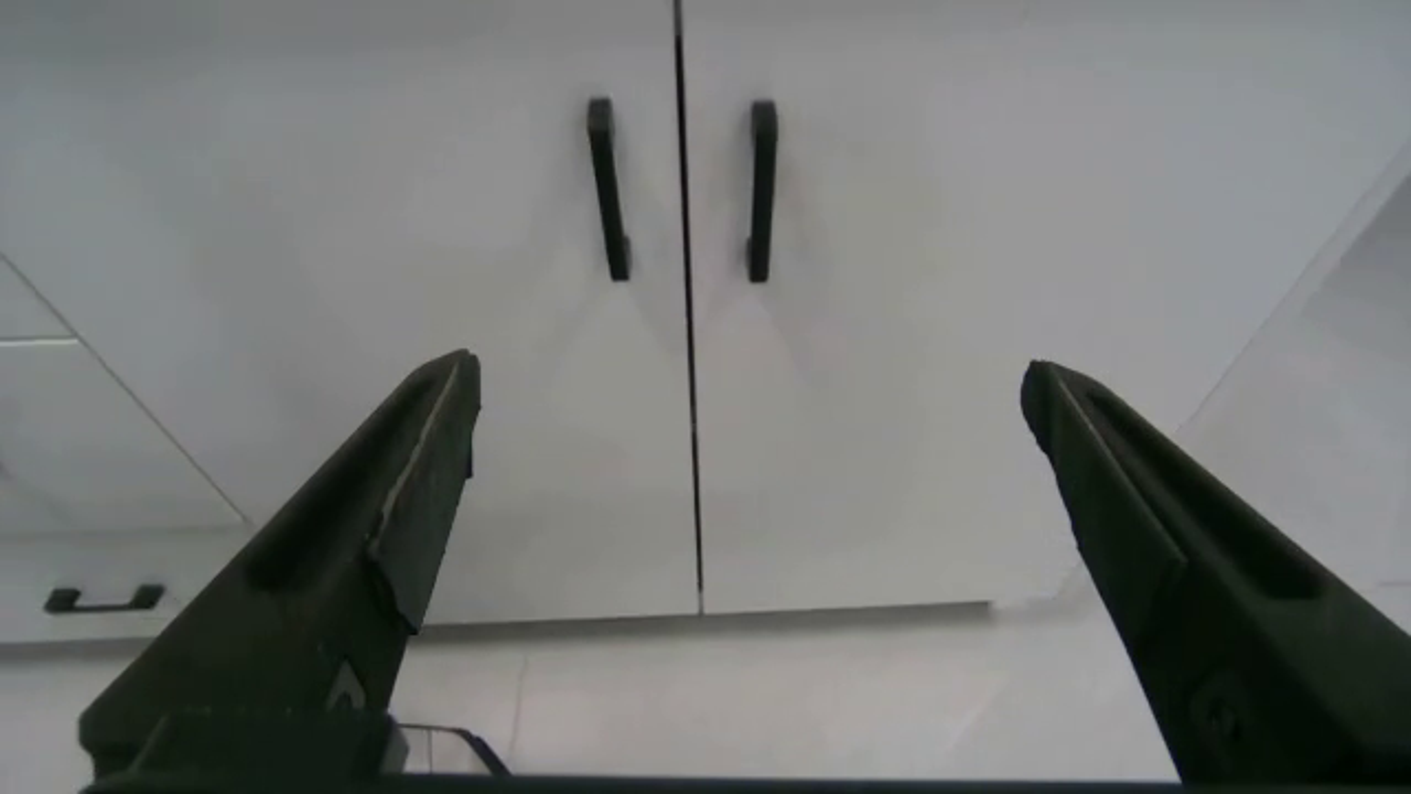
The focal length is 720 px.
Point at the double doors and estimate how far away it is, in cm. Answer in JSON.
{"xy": [927, 398], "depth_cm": 48.9}
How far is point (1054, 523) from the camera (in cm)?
59.5
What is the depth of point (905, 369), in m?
0.469
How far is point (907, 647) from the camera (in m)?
0.766
